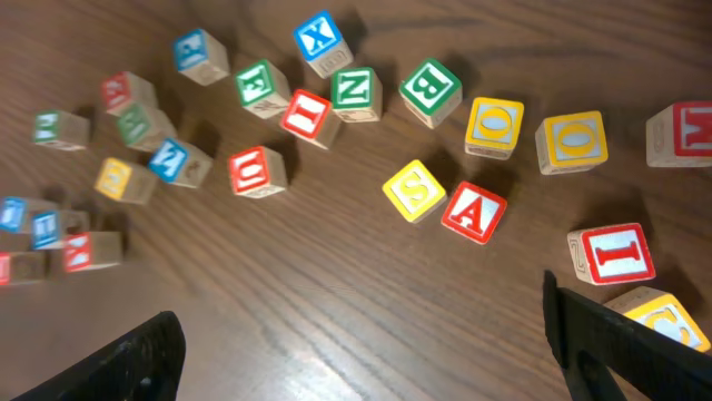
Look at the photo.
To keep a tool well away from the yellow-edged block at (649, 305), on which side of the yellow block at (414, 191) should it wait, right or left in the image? left
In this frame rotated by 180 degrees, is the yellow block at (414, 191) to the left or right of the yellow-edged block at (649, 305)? right
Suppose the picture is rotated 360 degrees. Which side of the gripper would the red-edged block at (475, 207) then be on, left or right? right
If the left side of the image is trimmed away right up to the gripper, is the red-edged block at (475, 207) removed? no
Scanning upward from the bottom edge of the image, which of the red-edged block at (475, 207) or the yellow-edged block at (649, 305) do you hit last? the red-edged block
